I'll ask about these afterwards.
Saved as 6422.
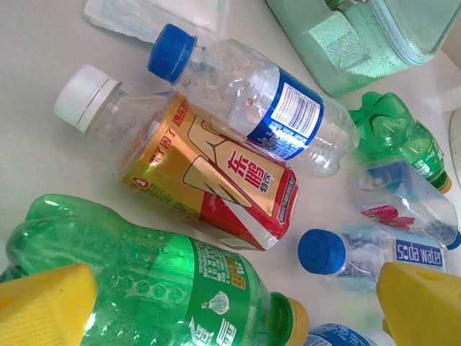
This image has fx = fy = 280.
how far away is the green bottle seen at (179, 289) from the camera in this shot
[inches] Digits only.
5
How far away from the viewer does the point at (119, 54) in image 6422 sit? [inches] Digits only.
7
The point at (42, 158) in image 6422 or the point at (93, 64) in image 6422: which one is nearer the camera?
point at (42, 158) in image 6422
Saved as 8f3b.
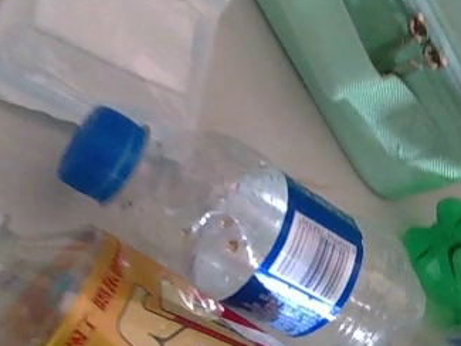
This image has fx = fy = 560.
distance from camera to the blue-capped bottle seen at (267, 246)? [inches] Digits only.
8
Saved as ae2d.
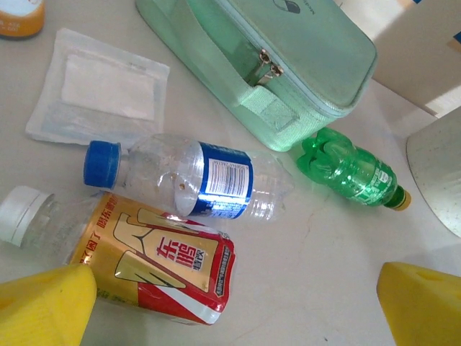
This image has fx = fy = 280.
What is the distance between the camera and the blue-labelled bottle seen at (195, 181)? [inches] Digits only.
8
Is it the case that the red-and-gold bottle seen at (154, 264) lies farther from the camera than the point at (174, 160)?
Nope.
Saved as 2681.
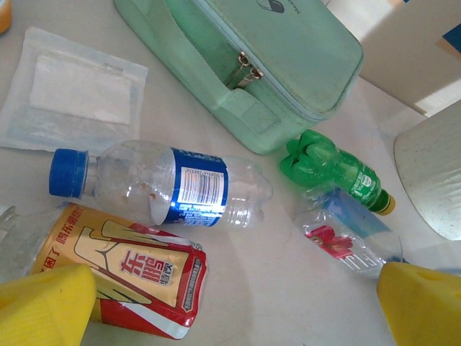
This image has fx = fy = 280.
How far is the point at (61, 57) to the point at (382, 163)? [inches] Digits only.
19
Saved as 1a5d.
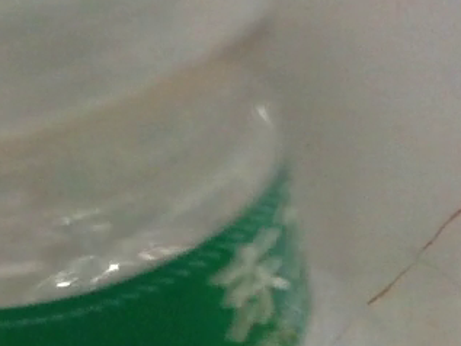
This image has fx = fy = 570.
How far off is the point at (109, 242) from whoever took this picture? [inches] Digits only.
3
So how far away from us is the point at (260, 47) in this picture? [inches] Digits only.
3
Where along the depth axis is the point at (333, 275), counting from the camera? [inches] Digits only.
4
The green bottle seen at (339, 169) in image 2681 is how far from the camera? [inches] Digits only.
12
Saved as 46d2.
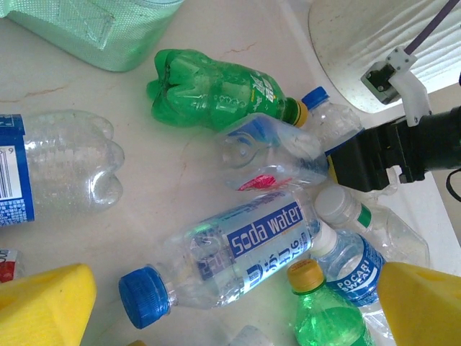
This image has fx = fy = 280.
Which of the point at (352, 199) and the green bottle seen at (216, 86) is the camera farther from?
point at (352, 199)
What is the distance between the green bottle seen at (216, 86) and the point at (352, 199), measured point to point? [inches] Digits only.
7
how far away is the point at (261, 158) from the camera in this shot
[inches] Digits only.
9
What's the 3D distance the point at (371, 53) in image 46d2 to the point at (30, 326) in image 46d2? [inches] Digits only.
17
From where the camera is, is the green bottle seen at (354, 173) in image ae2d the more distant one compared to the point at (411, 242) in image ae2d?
Nope.
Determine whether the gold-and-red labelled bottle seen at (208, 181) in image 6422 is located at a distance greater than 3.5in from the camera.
Yep.
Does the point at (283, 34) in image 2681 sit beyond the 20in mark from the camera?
Nope.
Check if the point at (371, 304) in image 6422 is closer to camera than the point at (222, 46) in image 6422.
Nope.
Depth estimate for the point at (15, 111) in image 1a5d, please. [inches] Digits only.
3
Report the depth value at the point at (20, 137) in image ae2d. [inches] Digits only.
8
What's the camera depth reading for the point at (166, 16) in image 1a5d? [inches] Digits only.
3
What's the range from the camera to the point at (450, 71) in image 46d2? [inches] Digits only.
14
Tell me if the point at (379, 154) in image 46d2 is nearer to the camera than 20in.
Yep.
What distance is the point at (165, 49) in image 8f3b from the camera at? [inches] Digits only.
10
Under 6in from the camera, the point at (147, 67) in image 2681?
Nope.
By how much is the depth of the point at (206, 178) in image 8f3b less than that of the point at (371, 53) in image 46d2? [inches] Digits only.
7
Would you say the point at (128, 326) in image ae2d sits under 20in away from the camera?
Yep.
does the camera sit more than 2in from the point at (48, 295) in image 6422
Yep.
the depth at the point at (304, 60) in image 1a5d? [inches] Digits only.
3
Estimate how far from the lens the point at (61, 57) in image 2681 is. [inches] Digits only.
9
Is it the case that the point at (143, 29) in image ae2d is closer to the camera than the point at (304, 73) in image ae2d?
Nope.
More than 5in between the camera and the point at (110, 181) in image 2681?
Yep.
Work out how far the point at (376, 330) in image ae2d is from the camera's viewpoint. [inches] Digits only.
12
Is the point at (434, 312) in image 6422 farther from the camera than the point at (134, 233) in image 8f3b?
Nope.
